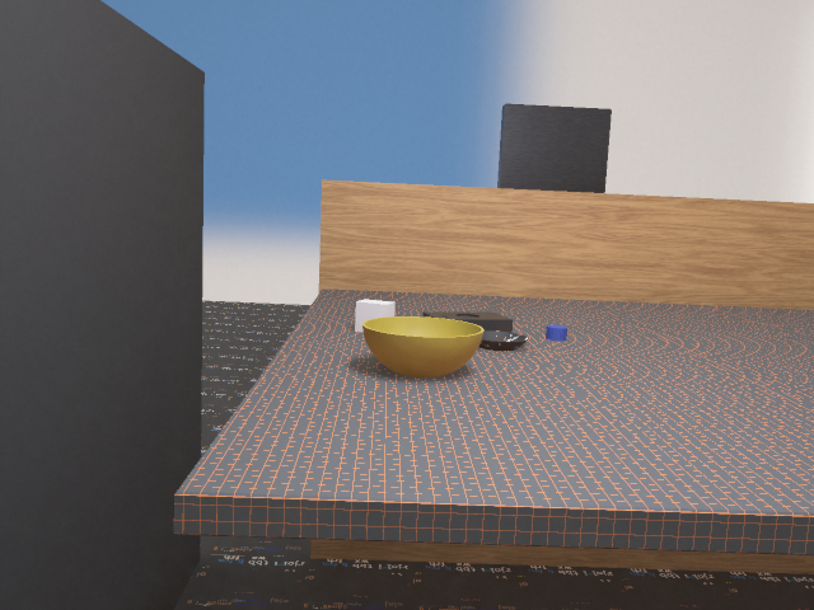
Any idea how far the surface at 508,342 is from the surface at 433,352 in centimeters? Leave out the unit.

22.3

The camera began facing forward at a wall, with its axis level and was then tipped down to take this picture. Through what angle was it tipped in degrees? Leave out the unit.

8

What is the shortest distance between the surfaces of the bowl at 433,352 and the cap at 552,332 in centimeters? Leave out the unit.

24.6

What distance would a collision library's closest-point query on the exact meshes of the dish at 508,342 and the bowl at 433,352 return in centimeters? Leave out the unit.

9.7

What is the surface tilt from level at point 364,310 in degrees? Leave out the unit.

90

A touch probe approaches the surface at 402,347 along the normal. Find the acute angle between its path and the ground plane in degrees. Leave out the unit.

18

